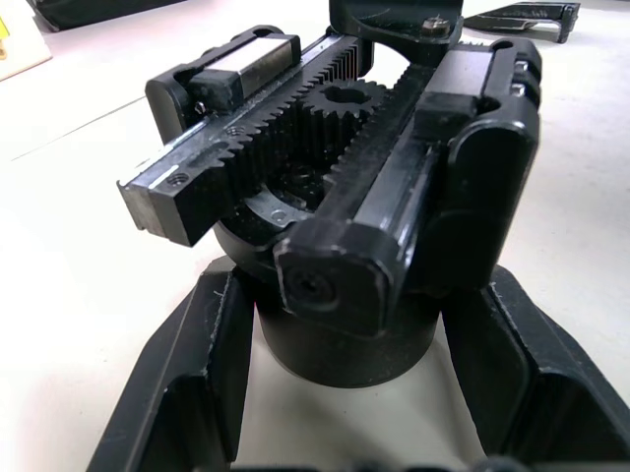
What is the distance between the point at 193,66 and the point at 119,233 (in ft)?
0.341

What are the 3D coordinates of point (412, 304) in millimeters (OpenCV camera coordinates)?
(18, 12, 70)

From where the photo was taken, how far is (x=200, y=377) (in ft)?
0.186

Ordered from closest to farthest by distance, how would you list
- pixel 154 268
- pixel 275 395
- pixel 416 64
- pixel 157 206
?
pixel 157 206, pixel 416 64, pixel 275 395, pixel 154 268

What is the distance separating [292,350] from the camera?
83 mm

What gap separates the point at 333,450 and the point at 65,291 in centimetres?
10.0

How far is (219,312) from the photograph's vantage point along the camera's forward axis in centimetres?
6.6

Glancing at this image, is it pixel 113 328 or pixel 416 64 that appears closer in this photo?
pixel 416 64

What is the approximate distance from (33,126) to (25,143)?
0.024 m

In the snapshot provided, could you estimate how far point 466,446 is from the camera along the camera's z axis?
0.081 meters

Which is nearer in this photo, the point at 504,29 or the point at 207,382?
the point at 207,382

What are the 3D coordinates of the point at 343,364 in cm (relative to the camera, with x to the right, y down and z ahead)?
(0.6, 2.6, 7.9)

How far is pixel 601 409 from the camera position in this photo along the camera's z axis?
0.052 m

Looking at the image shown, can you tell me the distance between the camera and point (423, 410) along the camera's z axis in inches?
3.46

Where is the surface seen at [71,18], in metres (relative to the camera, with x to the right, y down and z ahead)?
(-0.243, -0.221, 0.393)

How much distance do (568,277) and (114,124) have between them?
0.240m

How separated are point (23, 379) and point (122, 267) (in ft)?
0.138

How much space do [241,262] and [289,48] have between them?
1.60 inches

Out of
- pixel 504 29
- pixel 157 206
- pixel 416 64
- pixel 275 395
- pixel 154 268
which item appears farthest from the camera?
pixel 504 29

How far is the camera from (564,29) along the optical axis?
24.1cm

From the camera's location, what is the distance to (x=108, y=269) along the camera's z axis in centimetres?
13.4

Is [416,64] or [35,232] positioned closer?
[416,64]

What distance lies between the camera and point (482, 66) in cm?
5.8
